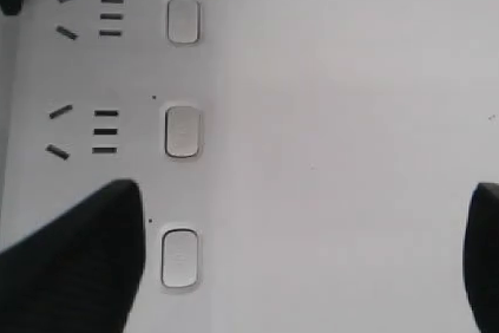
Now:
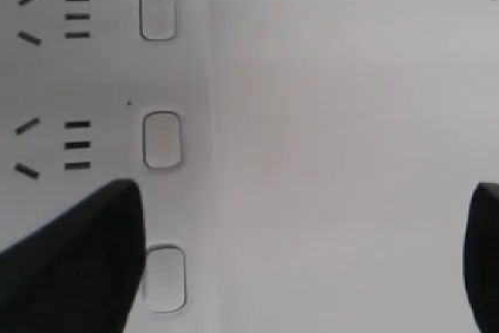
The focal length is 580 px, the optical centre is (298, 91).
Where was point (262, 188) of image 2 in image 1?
[268, 302]
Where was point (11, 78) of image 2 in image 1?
[36, 192]
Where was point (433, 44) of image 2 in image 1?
[435, 162]
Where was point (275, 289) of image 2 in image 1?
out of view
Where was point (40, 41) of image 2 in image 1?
[67, 155]
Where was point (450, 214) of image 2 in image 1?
out of view
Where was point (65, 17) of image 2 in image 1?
[93, 131]
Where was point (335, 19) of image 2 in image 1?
[345, 133]
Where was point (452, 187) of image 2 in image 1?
[450, 306]
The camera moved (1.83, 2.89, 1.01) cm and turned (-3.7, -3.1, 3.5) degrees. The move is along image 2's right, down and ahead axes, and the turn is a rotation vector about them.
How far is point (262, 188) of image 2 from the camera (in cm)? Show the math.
Same point in image 1: (268, 302)
Lens distortion: small
Corrected for the turn = (268, 302) rotated by (3.7, 3.1, -3.5) degrees = (311, 261)
Parallax in y = 261 − 188 = 73 px
Pixels from centre = 261 − 91 = 170 px
Depth = (focal length × move down − pixels from centre × move ahead) / parallax = (580 × 2.89 − 170 × 1.01) / 73 = (1676.2 − 171.7) / 73 = 1504.5 / 73 = 20.6 cm
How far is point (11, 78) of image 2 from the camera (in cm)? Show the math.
Same point in image 1: (36, 192)
Lens distortion: small
Corrected for the turn = (36, 192) rotated by (3.7, 3.1, -3.5) degrees = (80, 166)
Parallax in y = 166 − 78 = 88 px
Pixels from centre = 166 − 91 = 75 px
Depth = (focal length × move down − pixels from centre × move ahead) / parallax = (580 × 2.89 − 75 × 1.01) / 88 = (1676.2 − 75.75) / 88 = 1600.45 / 88 = 18.2 cm
